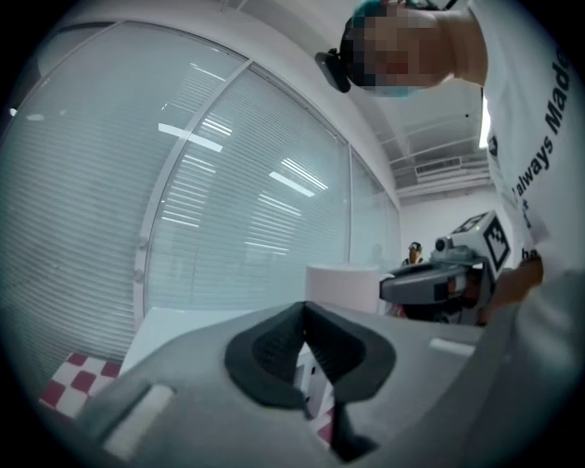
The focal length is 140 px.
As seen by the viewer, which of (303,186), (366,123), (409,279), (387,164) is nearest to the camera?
(409,279)

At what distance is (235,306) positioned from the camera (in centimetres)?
57.3

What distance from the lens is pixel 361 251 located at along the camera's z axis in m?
1.317

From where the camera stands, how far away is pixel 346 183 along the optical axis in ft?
4.058

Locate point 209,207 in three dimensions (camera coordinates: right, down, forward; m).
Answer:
(-0.350, -0.113, 0.533)

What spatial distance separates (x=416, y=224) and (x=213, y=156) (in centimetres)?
385.3

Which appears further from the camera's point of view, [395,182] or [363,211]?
[395,182]

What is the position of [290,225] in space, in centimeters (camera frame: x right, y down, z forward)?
(-1.1, -4.8, 79.2)

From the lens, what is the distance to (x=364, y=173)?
1.576 m

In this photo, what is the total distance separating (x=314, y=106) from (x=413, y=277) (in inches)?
60.42

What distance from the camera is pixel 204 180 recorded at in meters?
0.521

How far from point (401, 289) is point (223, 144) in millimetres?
801

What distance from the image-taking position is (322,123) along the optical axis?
111.0 cm

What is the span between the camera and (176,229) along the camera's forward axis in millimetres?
449

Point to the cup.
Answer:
[345,287]

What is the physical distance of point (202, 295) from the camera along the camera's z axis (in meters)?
0.490

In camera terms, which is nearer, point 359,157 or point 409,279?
point 409,279

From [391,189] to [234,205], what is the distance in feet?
10.029
